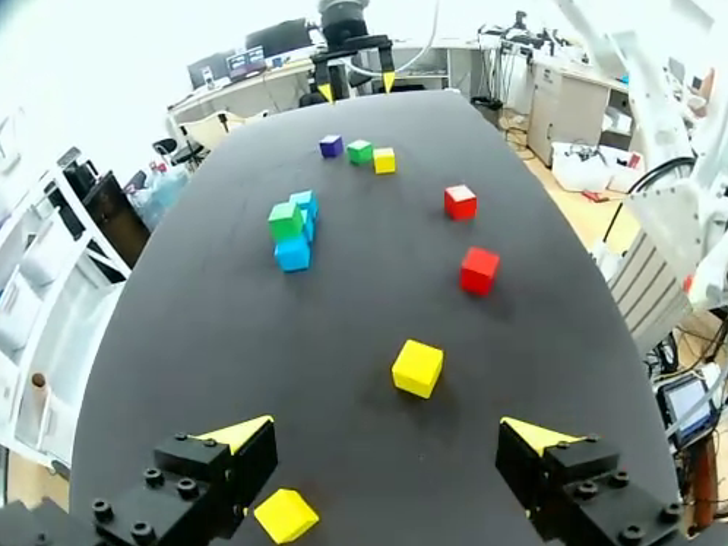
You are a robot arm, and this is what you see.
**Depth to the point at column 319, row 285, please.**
Somewhere near 12.9 in.

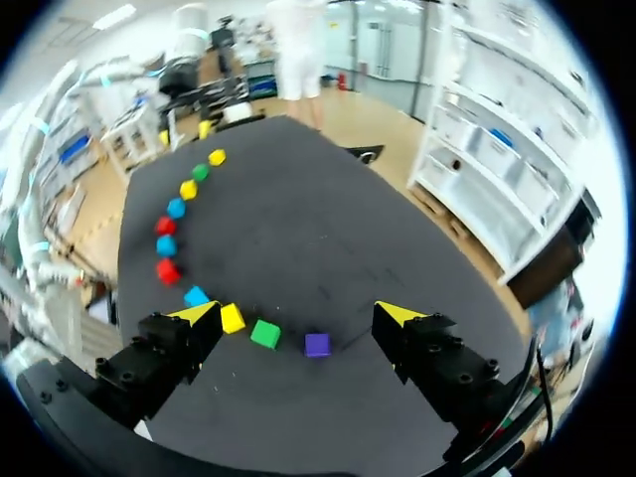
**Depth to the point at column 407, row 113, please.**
Somewhere near 121.3 in.

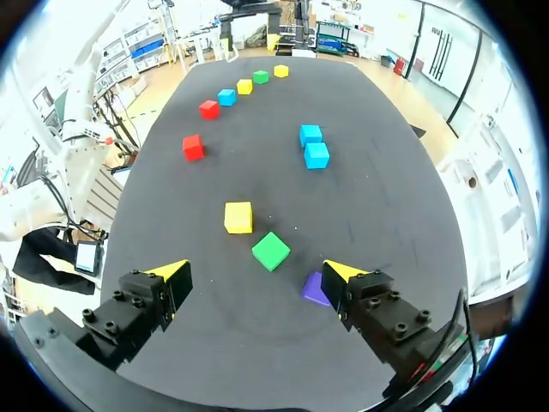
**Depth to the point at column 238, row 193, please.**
Somewhere near 10.2 in.

